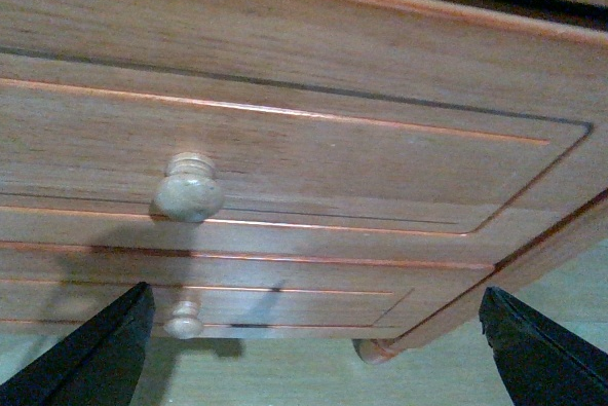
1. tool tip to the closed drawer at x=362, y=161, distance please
about 6.5 centimeters
